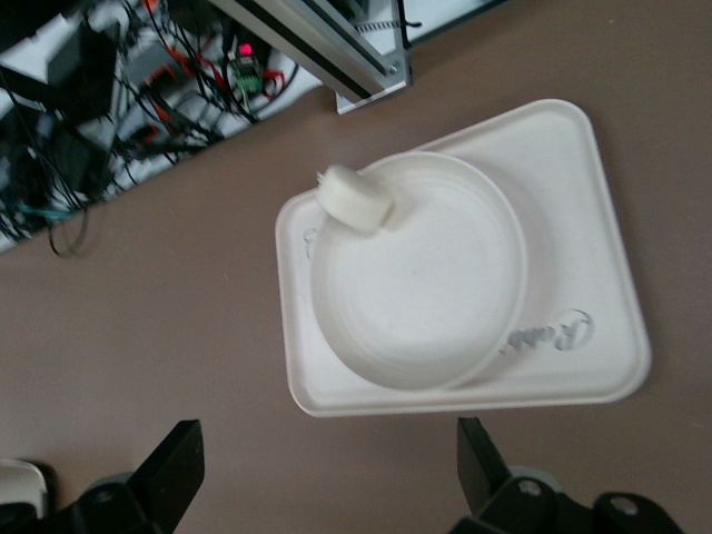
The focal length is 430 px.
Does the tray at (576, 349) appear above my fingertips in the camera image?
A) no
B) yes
B

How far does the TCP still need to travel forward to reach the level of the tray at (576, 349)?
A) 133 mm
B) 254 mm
A

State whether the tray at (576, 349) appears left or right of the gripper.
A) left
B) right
B

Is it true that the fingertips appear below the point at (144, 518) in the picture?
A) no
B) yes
A

